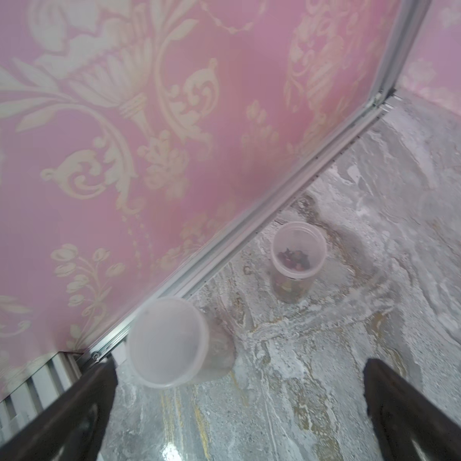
To fit around the translucent round lid seen at [169, 333], the fingers should spread 56 mm.
The camera's distance to the translucent round lid seen at [169, 333] comes out to 177 mm.
